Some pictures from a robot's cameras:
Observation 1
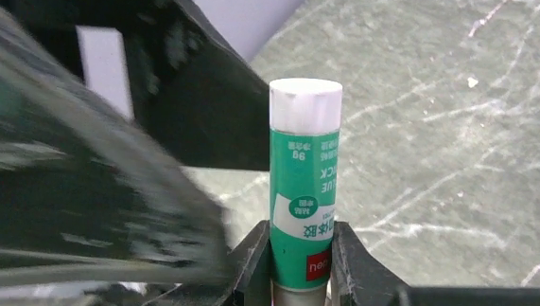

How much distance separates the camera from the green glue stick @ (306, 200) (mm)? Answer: 111
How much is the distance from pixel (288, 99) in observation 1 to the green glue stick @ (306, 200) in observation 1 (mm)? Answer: 28
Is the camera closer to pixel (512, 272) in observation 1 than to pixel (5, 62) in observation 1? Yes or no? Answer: no
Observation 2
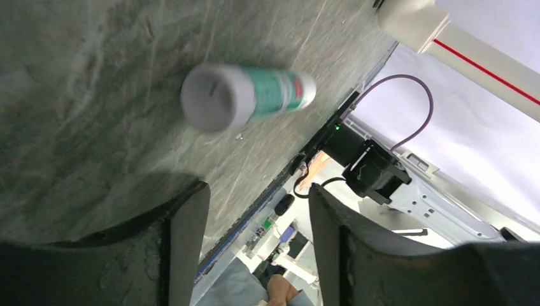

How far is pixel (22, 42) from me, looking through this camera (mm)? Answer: 42
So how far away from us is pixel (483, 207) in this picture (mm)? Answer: 771
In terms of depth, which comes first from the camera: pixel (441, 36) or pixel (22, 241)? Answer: pixel (22, 241)
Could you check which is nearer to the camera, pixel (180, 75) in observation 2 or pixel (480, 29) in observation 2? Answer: pixel (180, 75) in observation 2
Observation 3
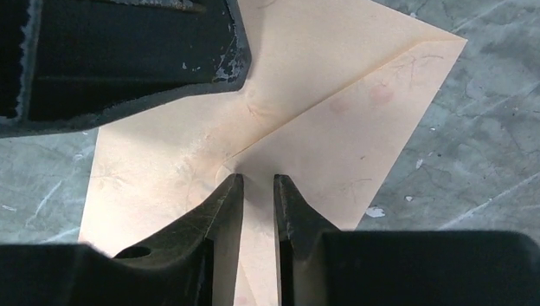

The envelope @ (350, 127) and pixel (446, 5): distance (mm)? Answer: 53
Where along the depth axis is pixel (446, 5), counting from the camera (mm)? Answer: 121
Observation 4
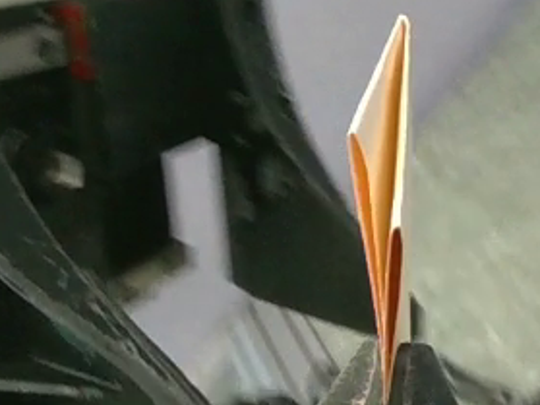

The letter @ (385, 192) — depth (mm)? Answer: 150
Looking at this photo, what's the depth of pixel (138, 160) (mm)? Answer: 256
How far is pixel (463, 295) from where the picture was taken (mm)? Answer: 683
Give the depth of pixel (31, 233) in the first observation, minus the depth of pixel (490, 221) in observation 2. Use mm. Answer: -667
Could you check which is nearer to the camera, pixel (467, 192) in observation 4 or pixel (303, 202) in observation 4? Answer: pixel (303, 202) in observation 4
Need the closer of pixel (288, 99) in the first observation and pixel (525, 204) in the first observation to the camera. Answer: pixel (288, 99) in the first observation
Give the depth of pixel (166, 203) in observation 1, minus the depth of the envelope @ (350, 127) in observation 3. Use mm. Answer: -65
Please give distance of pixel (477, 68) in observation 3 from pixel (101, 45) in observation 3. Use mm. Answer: 123
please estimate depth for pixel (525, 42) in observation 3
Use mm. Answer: 127
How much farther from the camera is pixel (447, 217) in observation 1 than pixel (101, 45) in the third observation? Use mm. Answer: 333
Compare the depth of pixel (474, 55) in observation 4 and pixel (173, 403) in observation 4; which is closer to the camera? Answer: pixel (173, 403) in observation 4
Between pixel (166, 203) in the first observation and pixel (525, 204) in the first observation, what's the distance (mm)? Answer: 396
